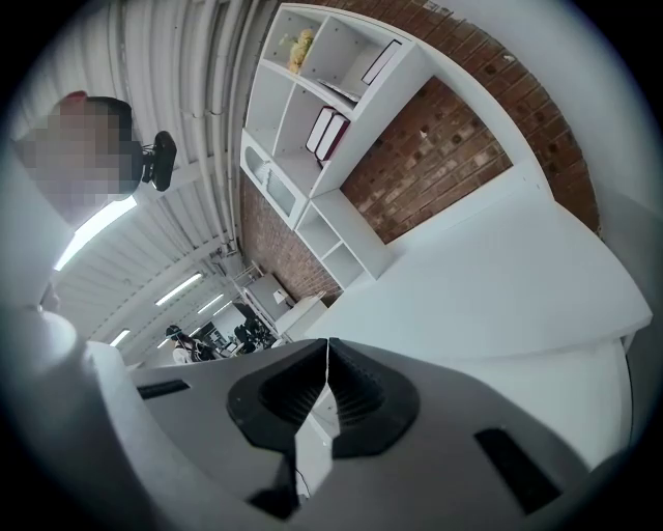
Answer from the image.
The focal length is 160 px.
**The point at column 230, row 297 nearer to the lens than the point at column 226, row 233? (Y/N)**
N.

**whats closer to the camera the point at column 325, row 203 or the point at column 242, row 250**
The point at column 325, row 203.

**What's the distance to the point at column 313, row 118 from the camera position in feet? Round it.**
About 2 ft.

**I want to know how far the point at column 218, row 296 is from the camera. Report lengths in feet. Round it.**
About 15 ft.

**what depth is the point at column 228, row 201 at
Report lengths in feet. Round it.**
About 6 ft.

**How far from the point at column 228, row 201 is the point at column 325, row 203 in feet? Round it.**
About 6 ft.

**How far do you reckon the point at column 313, row 118 is from the point at column 230, row 297 in feet? Round it.**
About 18 ft.

